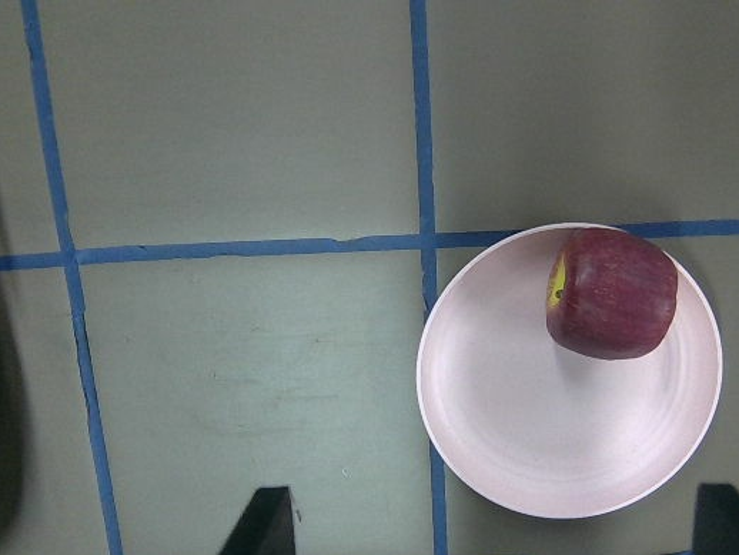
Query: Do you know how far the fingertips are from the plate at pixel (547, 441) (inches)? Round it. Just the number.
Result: 12
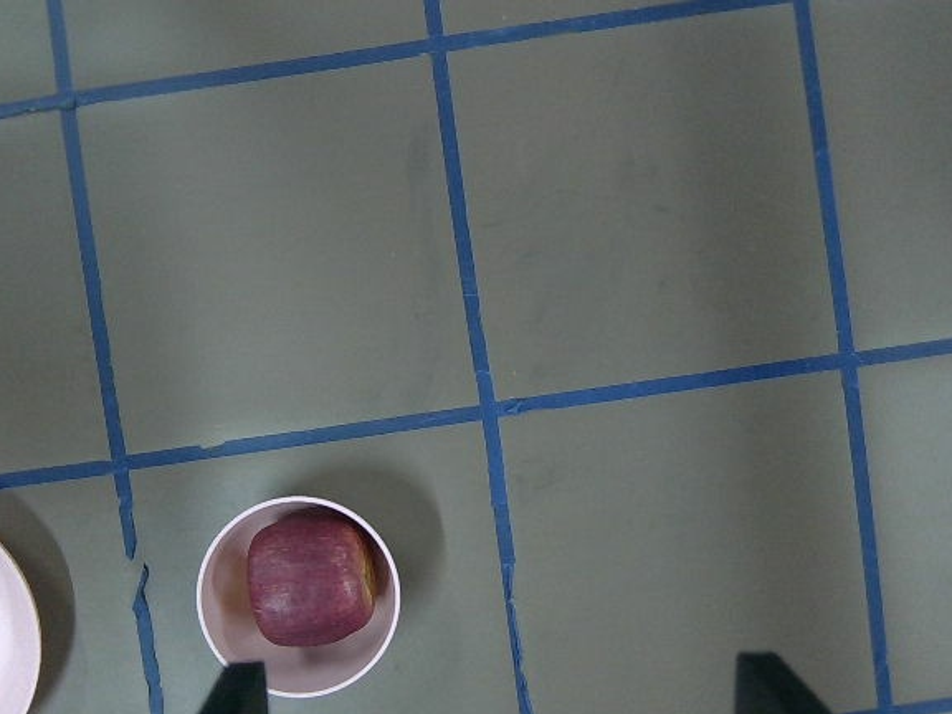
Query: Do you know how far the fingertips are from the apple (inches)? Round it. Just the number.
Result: 12
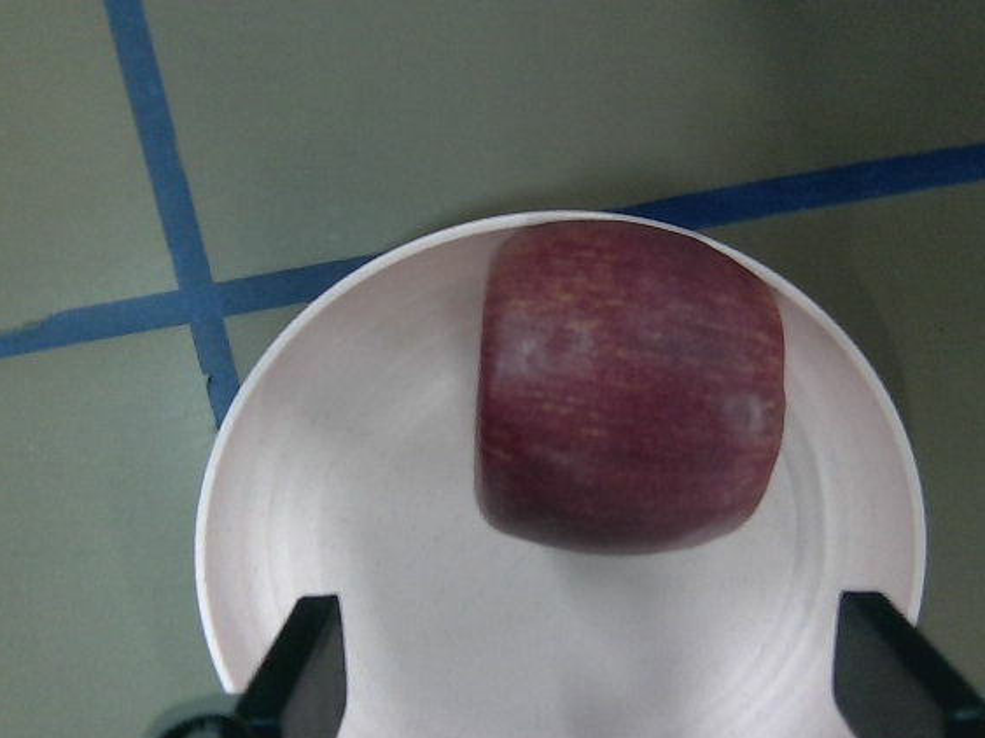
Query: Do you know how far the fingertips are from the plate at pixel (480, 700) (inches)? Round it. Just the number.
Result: 5
